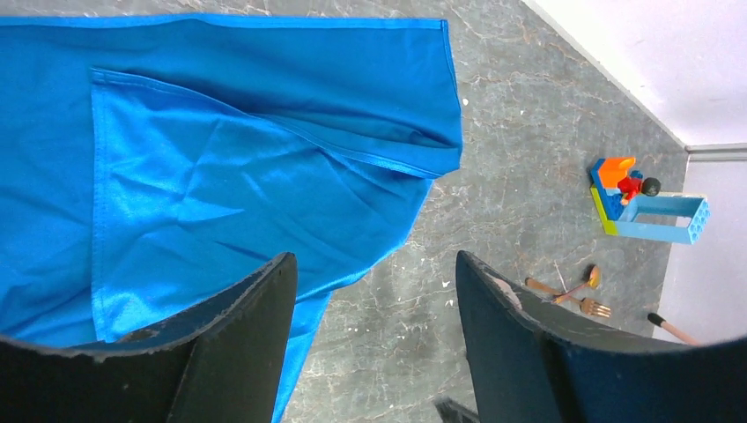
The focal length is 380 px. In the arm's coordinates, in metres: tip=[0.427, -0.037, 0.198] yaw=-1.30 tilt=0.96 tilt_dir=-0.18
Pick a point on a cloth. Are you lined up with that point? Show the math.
Cloth: pixel (224, 140)
Spot straight below the gripper: (255, 226)
Error right in the picture ≈ -0.022 m
Error up in the picture ≈ 0.065 m
Picture right, in the arm's axes = (cos(yaw), sin(yaw)) = (cos(-1.30), sin(-1.30)) = (0.267, -0.964)
Picture up, in the arm's axes = (-sin(yaw), cos(yaw)) = (0.964, 0.267)
Move = error right × picture right + error up × picture up = -0.022 × (0.267, -0.964) + 0.065 × (0.964, 0.267) = (0.057, 0.039) m
New position = tip + move = (0.427, -0.037) + (0.057, 0.039) = (0.484, 0.002) m
Length of the move = √(0.057² + 0.039²) = 0.069 m
Lined up (within 0.02 m)? 0.069 ≥ 0.02, so no
